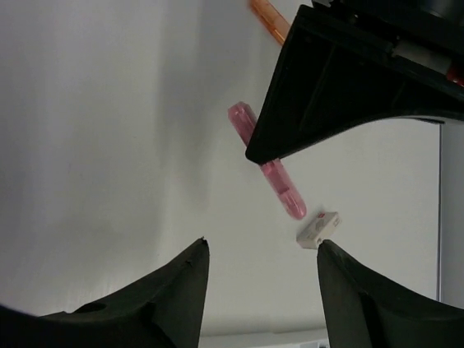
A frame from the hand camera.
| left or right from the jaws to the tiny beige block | right |
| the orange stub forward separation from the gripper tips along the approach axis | 13.1 inches |
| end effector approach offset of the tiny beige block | 5.8 inches |
